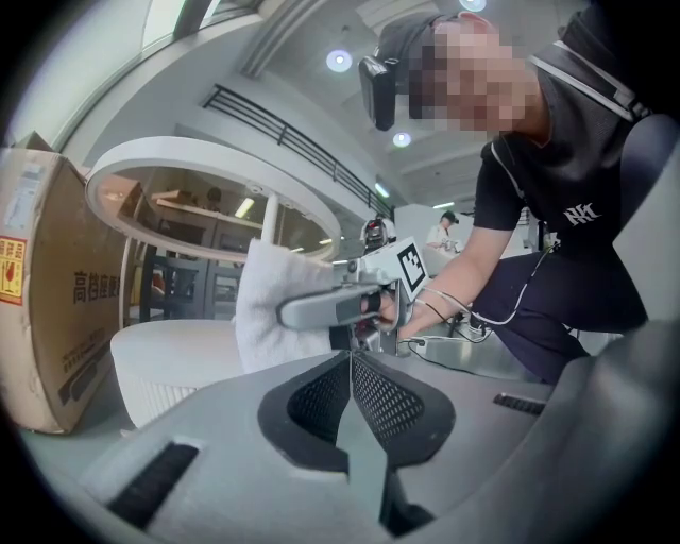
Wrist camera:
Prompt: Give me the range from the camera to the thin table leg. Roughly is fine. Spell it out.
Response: fifteen centimetres

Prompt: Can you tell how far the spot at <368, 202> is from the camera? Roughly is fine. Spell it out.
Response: four hundred ninety-one centimetres

